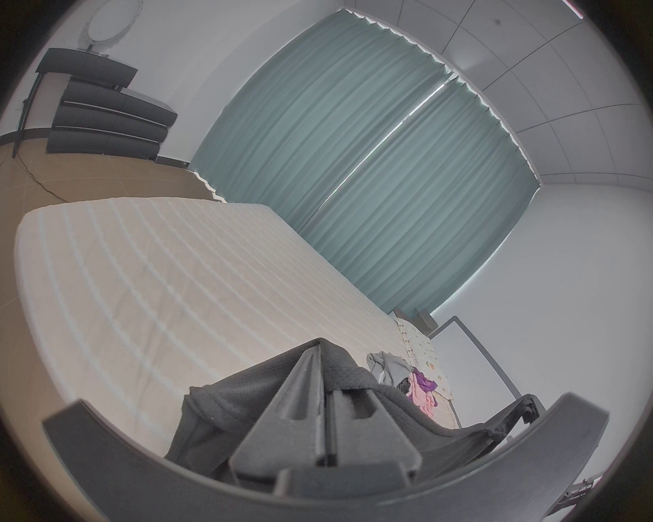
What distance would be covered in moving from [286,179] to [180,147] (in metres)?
1.30

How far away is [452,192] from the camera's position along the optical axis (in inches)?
56.58

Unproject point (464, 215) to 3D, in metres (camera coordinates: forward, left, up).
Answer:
(1.480, -1.414, 0.462)

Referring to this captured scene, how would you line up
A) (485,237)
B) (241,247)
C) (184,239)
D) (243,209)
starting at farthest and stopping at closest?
(485,237)
(243,209)
(241,247)
(184,239)

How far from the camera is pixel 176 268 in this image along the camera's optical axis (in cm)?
37.9

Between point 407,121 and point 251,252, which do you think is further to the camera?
point 407,121

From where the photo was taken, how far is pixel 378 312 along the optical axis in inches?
53.95

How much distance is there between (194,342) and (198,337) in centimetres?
1.6

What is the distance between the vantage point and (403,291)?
5.888 feet

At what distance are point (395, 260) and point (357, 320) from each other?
3.176 feet

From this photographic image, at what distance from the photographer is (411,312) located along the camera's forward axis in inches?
73.54

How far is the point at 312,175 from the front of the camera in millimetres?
1580

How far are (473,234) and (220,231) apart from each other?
2186mm

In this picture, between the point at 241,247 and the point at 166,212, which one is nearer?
the point at 166,212

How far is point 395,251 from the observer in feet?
5.51

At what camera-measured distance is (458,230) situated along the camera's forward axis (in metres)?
1.53

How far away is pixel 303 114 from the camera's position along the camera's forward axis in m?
1.42

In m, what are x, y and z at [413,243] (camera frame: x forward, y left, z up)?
(1.633, -0.874, 0.177)

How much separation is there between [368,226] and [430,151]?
97.6 centimetres

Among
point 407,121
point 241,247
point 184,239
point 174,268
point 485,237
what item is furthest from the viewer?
point 485,237

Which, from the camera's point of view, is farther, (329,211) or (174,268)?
(329,211)

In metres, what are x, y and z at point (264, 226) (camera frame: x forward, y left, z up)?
(1.037, 0.375, 0.214)

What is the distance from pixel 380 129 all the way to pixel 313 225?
3.734ft
